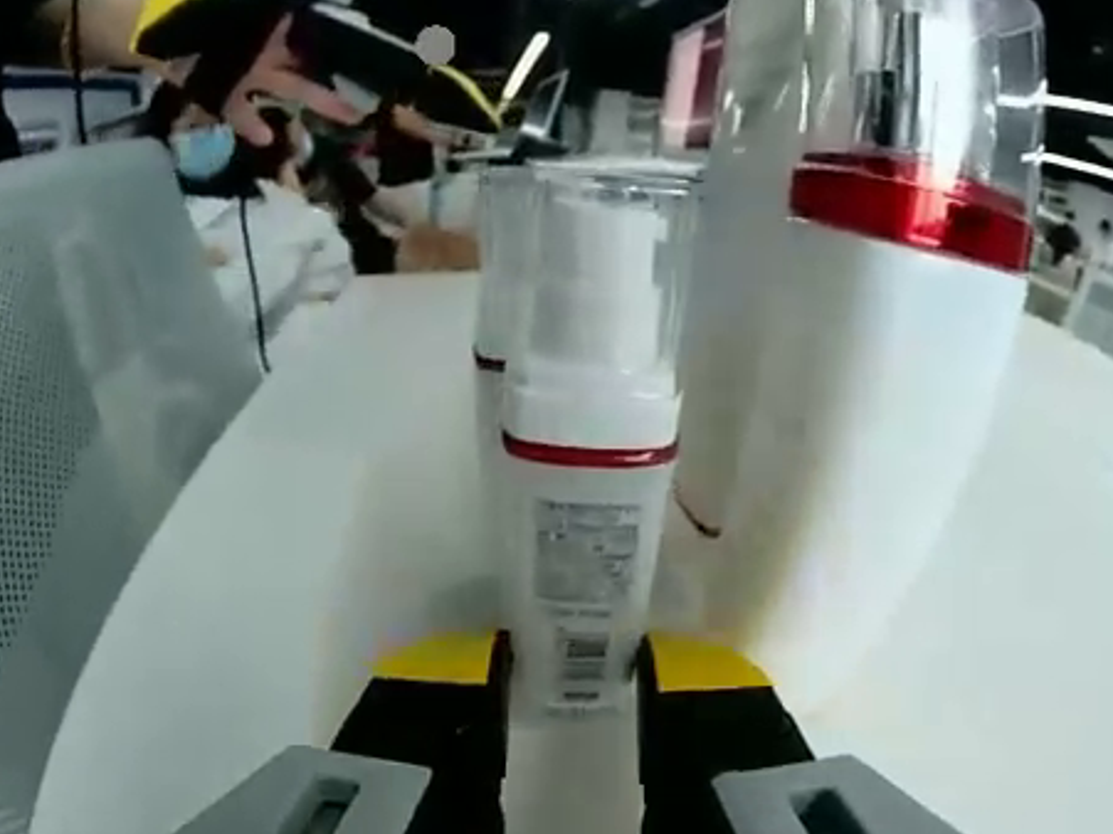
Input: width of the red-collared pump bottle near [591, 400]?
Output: 2.6cm
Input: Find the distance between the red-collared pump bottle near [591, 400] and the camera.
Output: 7.5cm
